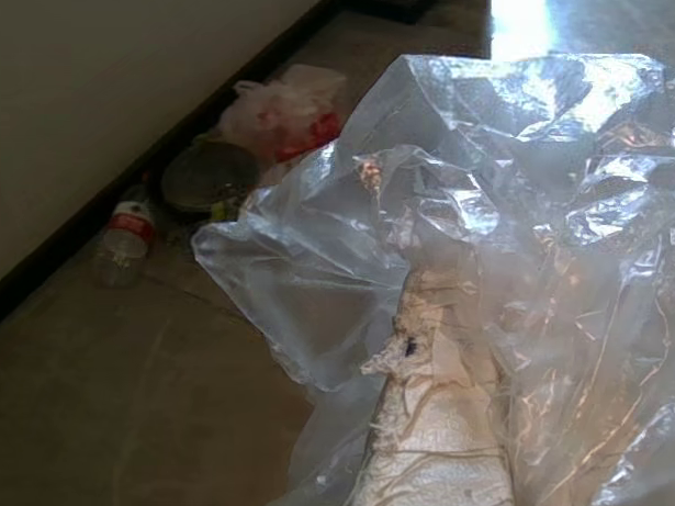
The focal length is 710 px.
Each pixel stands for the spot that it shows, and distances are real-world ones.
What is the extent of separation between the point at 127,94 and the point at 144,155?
0.107 meters

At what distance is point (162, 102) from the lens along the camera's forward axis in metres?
1.250

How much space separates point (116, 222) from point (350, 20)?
2.336ft

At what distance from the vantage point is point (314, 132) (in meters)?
1.173

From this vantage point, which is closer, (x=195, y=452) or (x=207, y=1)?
(x=195, y=452)

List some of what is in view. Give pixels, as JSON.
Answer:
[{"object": "trash bag", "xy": [598, 267]}]

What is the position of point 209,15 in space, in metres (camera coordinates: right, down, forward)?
(-0.213, -0.400, 1.276)

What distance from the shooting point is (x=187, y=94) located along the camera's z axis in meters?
1.287

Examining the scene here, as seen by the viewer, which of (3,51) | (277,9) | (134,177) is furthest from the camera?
(277,9)

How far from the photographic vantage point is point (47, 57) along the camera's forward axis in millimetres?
1052

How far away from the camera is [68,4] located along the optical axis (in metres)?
1.054

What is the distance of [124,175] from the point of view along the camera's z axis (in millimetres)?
1223

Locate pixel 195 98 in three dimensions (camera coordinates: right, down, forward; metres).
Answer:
(-0.242, -0.268, 1.308)

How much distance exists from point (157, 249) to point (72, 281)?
0.428 ft

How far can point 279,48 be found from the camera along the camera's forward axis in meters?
1.442

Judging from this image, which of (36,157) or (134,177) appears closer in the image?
(36,157)

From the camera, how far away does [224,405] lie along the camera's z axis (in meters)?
0.921

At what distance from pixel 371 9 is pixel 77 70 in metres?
0.672
